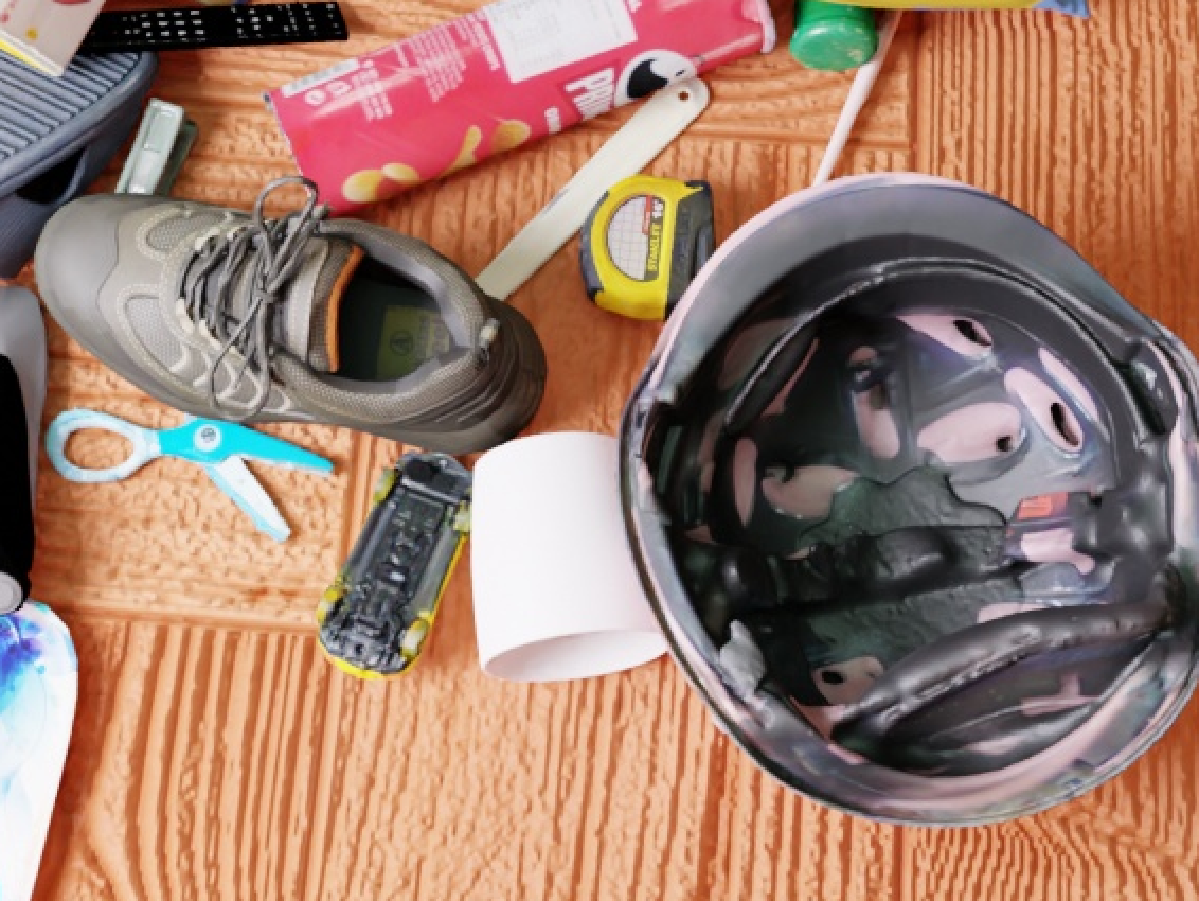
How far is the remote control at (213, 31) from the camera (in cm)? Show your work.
Edge pixels: (85, 34), (346, 22)
Physical span across the view ~ 12.6 cm
Span in pixels = sqrt((346 - 85)**2 + (34 - 22)**2) = 261 px
Focal length ~ 1940 px
Depth = focal length * physical span / span in pixels = 1940 * 12.6 / 261 = 93.7 cm
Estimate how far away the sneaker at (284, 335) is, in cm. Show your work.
Edge pixels: (33, 267), (542, 344)
Physical span across the view ~ 21.9 cm
Span in pixels = sqrt((542 - 33)**2 + (344 - 267)**2) = 515 px
Depth = focal length * physical span / span in pixels = 1940 * 21.9 / 515 = 82.5 cm
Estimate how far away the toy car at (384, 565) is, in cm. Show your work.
Edge pixels: (450, 456), (348, 673)
Physical span across the view ~ 10.6 cm
Span in pixels = sqrt((450 - 348)**2 + (673 - 456)**2) = 240 px
Depth = focal length * physical span / span in pixels = 1940 * 10.6 / 240 = 85.7 cm
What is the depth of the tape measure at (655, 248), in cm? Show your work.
Edge pixels: (647, 174), (647, 320)
Physical span across the view ~ 6.8 cm
Span in pixels = 320 - 174 = 146 px
Depth = focal length * physical span / span in pixels = 1940 * 6.8 / 146 = 90.4 cm
